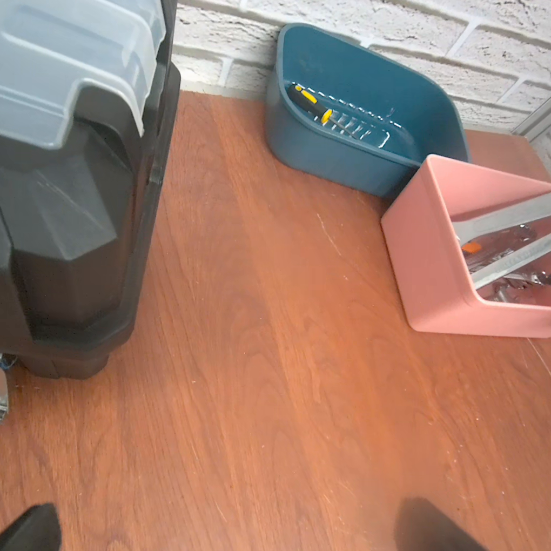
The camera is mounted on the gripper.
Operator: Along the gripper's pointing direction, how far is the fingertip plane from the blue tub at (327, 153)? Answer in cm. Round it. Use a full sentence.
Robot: In the pointing direction, the distance still to close between the jaws and the blue tub is 35cm.
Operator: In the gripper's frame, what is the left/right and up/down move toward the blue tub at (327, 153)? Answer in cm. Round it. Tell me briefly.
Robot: You'd move 10cm to the right and 5cm up.
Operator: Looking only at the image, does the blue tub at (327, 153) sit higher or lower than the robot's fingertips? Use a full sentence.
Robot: The blue tub at (327, 153) is higher in the image.
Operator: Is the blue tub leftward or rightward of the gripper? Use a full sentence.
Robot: Relative to my fingers, the blue tub is on my right.
